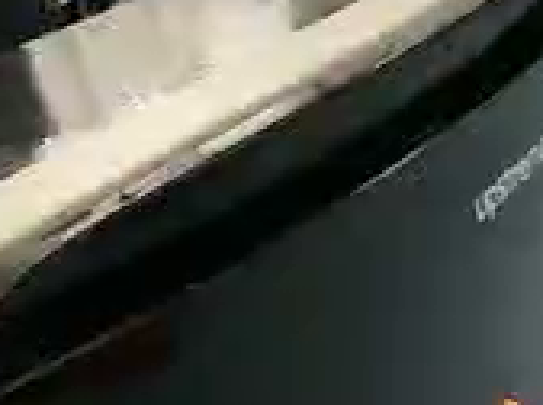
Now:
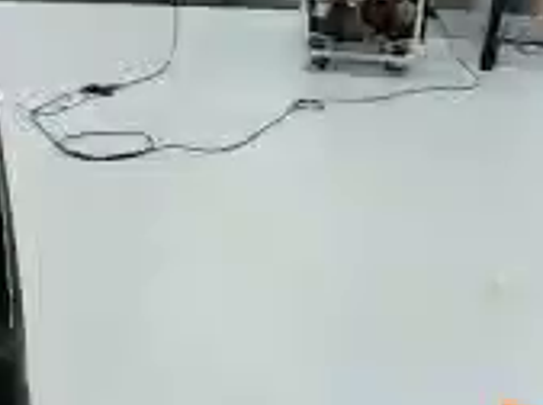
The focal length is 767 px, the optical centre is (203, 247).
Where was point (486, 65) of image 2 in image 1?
out of view
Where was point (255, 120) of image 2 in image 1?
out of view
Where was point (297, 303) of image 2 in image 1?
out of view
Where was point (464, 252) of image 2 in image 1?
out of view
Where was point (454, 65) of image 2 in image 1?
out of view
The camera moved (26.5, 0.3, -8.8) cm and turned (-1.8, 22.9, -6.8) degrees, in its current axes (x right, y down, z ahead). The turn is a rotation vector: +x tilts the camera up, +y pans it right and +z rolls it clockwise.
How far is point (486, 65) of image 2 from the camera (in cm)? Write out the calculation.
In image 1: out of view, so can't triangulate
Depth by eye ≈ 355.6 cm
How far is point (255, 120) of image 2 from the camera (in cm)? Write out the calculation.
In image 1: out of view, so can't triangulate
Depth by eye ≈ 287.3 cm
